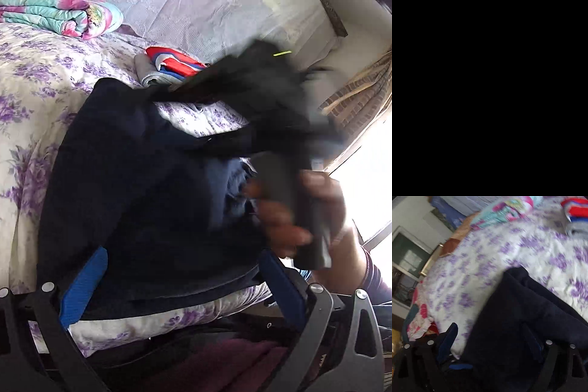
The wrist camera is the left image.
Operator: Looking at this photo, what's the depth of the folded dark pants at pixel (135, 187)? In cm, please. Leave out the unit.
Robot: 13.2
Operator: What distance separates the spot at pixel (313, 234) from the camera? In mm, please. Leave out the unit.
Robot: 123
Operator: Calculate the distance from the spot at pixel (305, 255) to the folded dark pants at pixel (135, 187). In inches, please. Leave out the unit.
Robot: 5.7
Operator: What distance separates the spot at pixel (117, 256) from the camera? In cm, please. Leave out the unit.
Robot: 10.7
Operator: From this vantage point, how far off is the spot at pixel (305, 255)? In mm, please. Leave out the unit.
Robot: 127
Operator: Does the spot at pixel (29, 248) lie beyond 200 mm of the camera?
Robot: No
